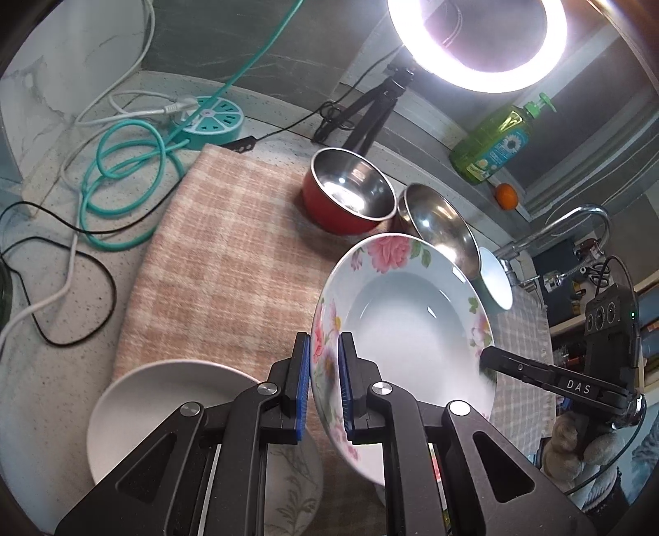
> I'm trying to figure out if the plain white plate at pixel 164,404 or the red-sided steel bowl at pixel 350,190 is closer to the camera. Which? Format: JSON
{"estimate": "plain white plate"}
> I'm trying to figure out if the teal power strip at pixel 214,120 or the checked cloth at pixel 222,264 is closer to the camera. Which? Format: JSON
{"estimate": "checked cloth"}
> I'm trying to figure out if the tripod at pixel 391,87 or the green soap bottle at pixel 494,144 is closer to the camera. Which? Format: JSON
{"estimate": "tripod"}
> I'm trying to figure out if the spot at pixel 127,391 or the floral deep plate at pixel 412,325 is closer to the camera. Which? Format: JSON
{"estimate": "spot at pixel 127,391"}
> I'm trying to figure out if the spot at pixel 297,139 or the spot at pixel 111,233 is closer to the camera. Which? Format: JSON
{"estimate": "spot at pixel 111,233"}
